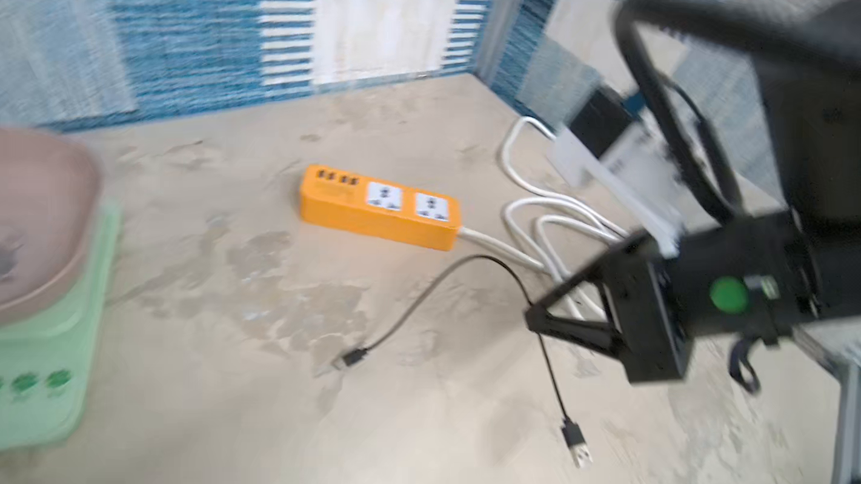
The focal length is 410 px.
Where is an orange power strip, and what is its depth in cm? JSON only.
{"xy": [350, 202], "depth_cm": 38.5}
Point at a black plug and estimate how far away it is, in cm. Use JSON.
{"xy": [572, 434], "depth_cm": 34.4}
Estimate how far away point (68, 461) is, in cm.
22.9
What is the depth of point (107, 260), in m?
0.287
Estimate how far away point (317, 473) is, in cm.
26.6
